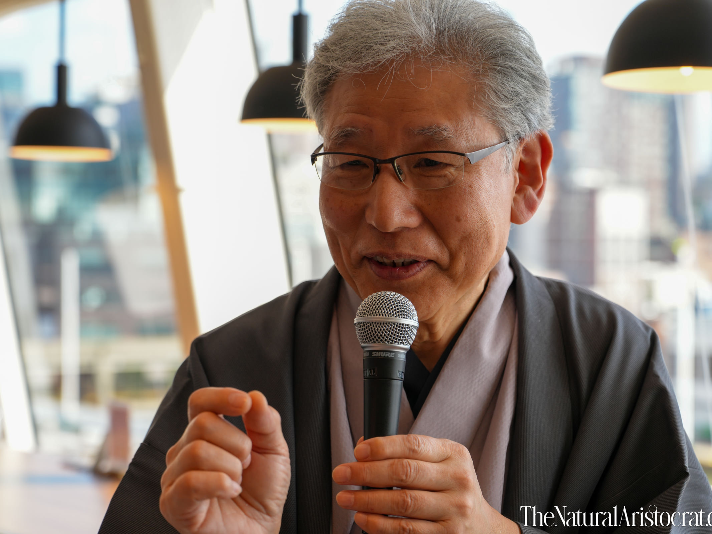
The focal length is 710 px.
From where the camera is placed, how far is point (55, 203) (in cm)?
540

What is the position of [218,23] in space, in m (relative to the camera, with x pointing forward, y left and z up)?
(4.11, 0.80, 1.42)

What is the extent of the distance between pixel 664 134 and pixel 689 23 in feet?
4.40

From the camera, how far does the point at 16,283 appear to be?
6051 millimetres

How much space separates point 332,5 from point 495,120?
2.63 m

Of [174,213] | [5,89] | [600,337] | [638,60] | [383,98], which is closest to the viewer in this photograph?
[383,98]

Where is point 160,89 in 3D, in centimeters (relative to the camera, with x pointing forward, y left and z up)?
(402, 111, 101)

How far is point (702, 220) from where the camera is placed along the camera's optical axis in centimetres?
294

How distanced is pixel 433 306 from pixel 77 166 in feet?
15.2

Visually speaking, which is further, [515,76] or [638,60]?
[638,60]

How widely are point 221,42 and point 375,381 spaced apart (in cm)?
361

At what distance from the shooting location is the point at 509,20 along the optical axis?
1.26 meters

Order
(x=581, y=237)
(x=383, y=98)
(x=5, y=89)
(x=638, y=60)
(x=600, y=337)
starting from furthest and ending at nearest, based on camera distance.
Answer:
(x=5, y=89)
(x=581, y=237)
(x=638, y=60)
(x=600, y=337)
(x=383, y=98)

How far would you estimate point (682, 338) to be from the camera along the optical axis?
3.08m

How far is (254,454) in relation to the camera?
1008mm

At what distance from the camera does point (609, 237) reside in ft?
10.5

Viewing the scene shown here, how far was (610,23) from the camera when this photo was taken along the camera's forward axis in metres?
2.91

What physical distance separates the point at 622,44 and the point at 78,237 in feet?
14.6

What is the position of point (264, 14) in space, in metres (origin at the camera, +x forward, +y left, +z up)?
(4.07, 0.53, 1.46)

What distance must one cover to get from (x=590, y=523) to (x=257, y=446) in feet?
2.14

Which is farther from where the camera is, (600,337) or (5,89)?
(5,89)

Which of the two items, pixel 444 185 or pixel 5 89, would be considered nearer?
pixel 444 185

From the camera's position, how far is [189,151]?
162 inches
